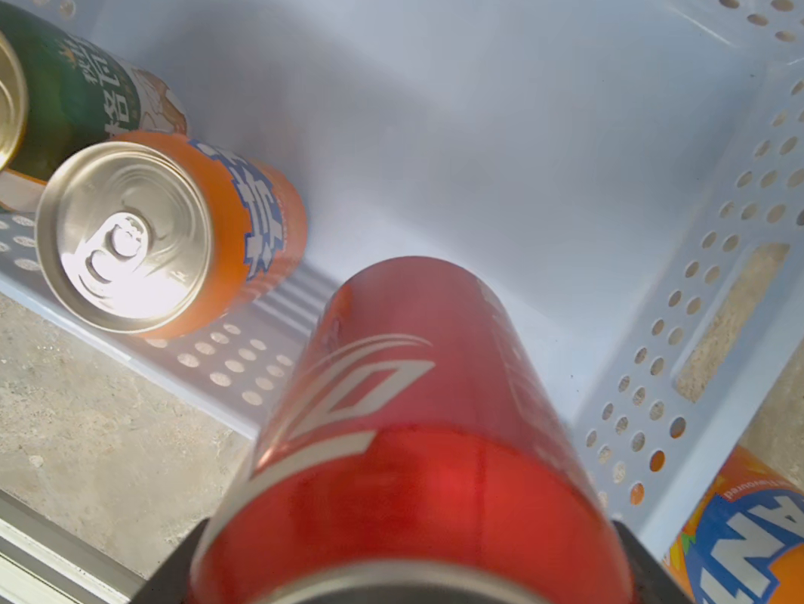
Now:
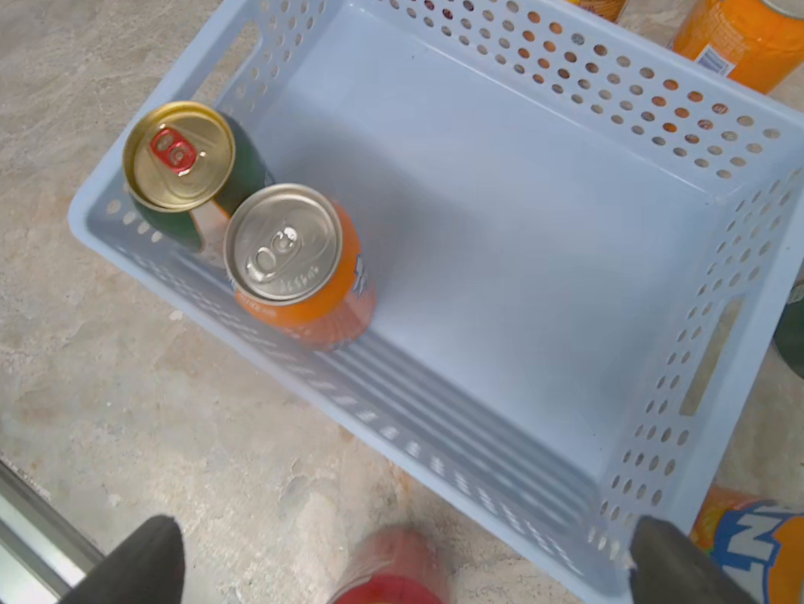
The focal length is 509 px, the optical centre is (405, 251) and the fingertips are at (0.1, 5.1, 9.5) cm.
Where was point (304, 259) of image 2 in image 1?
[160, 259]
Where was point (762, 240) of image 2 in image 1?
out of view
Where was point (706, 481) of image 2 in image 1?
[704, 485]
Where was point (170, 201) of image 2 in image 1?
out of view
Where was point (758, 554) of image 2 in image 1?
[748, 583]
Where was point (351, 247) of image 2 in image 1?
[232, 228]
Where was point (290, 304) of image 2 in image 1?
[151, 329]
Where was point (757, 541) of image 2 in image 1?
[750, 565]
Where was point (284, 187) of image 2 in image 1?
[114, 143]
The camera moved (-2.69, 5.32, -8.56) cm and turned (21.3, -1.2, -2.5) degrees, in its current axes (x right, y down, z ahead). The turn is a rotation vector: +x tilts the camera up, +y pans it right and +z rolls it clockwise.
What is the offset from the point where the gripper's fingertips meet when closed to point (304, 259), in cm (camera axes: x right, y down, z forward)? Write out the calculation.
Match in image 1: (160, 259)
Lens distortion: small
Without the rotation = (160, 259) rotated by (-21.3, 1.2, 2.5) degrees = (151, 446)
Disparity in y = 446 − 259 = 187 px
Pixels from centre = 446 − 251 = 195 px
Depth = (focal length × move down − pixels from centre × move ahead) / disparity = (509 × 5.32 − 195 × (-8.56)) / 187 = (2707.88 − (-1669.2)) / 187 = 4377.08 / 187 = 23.4 cm
Right of the camera = (x − centre x) × depth / focal length = (304 − 405) × 23.4 / 509 = -4.6 cm
Down from the camera = (y − centre y) × depth / focal length = (259 − 251) × 23.4 / 509 = 0.4 cm
From the fingertips = (right, down, depth) − fingertips = (-4.6, 0.4, 23.4) − (0.1, 5.1, 9.5) = (-4.7, -4.7, 13.9) cm
If I closed now, would that point be between the fingertips? no
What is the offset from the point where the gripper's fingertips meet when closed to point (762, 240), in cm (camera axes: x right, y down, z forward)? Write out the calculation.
Match in image 1: out of view, so can't triangulate
Depth ≈ 27.3 cm
Right of the camera = (x − centre x) × depth / focal length = (762 − 405) × 27.3 / 509 = 19.1 cm
Down from the camera = (y − centre y) × depth / focal length = (240 − 251) × 27.3 / 509 = -0.6 cm
From the fingertips = (right, down, depth) − fingertips = (19.1, -0.6, 27.3) − (0.1, 5.1, 9.5) = (19.0, -5.7, 17.8) cm
If I closed now, would that point be between the fingertips? no
